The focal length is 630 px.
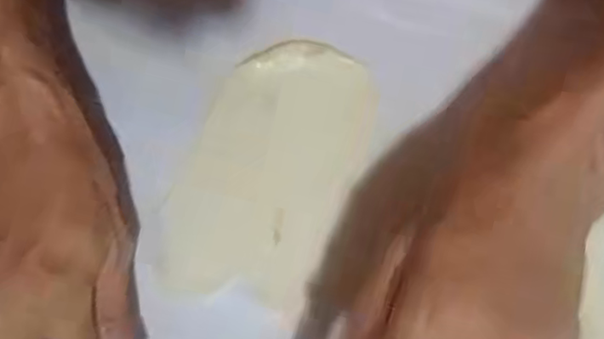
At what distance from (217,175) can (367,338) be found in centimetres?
14.7

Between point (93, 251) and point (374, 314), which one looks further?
point (93, 251)

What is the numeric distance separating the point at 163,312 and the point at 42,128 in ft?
0.384

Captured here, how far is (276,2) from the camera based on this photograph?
389mm

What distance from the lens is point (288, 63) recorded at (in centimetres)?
36.7

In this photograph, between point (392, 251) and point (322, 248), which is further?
point (322, 248)

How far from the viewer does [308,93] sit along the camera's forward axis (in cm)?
36.3

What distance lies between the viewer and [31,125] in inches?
11.62

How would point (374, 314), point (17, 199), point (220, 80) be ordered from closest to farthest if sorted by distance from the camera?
point (374, 314) → point (17, 199) → point (220, 80)

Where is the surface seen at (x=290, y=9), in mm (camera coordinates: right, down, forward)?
(-7, -99, 390)

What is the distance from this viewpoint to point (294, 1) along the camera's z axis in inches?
15.32

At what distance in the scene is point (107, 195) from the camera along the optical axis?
0.311 metres

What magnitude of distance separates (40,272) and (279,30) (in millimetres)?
200

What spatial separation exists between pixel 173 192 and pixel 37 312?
10.8cm

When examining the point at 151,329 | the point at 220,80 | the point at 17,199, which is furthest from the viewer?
the point at 220,80

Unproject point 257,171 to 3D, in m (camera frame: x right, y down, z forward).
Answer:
(-0.025, 0.001, 0.360)

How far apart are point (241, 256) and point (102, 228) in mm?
80

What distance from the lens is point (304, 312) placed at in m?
0.341

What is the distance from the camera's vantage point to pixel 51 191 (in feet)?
0.951

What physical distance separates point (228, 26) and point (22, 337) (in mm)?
211

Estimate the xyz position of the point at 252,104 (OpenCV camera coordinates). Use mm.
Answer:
(-29, -38, 368)

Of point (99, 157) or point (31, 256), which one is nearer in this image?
point (31, 256)

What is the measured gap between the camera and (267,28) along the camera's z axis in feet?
1.280
